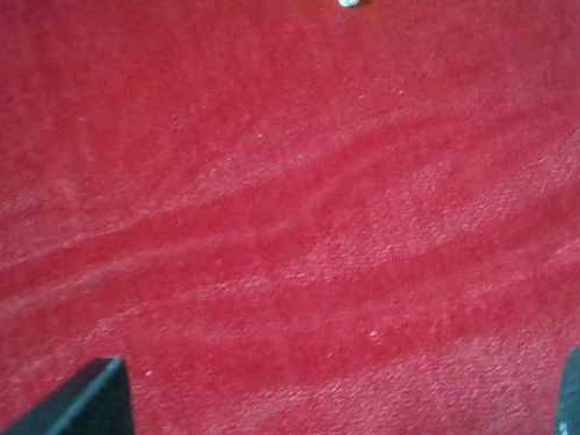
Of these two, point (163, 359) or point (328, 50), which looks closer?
point (163, 359)

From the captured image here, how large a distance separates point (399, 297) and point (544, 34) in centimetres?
16.6

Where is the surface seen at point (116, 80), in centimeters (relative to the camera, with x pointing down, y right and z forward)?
(-7.4, -9.4, 38.5)

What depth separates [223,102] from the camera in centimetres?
38.1

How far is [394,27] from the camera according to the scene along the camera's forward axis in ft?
1.269

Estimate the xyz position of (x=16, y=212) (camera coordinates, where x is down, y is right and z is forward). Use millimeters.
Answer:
(-2, -141, 371)

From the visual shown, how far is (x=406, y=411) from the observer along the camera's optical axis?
34.4 centimetres

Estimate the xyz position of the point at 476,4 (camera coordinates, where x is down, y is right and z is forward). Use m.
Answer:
(-0.118, 0.103, 0.388)

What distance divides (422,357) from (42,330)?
0.623 ft

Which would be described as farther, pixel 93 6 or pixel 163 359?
pixel 93 6

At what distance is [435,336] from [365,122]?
0.118 m

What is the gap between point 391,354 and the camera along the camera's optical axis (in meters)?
0.350

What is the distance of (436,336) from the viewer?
1.150 feet

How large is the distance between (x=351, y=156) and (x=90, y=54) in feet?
0.500

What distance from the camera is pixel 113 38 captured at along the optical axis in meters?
0.391

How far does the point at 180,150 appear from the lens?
14.79 inches

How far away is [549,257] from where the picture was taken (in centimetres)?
35.7

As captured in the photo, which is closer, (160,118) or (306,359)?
(306,359)

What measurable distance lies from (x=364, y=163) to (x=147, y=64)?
0.130 metres

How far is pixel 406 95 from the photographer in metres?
0.378

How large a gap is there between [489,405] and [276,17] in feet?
0.765
